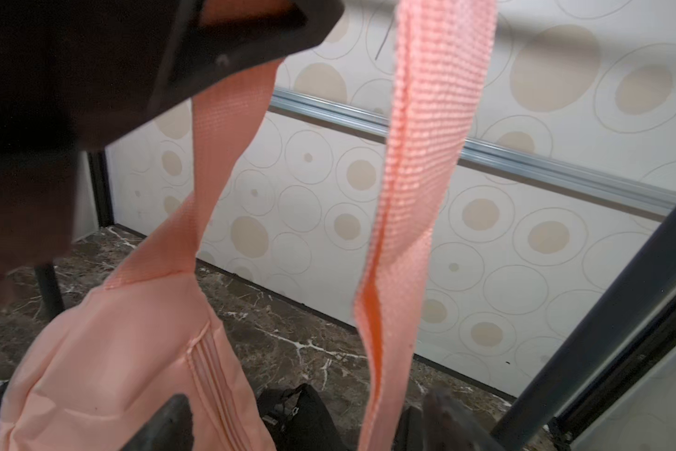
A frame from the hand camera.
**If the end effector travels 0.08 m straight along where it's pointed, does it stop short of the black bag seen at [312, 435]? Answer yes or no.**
yes

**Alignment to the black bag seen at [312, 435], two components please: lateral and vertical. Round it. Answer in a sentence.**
Pointing the fingers straight at the black bag seen at [312, 435] calls for a shift of 0.01 m right and 0.30 m down.

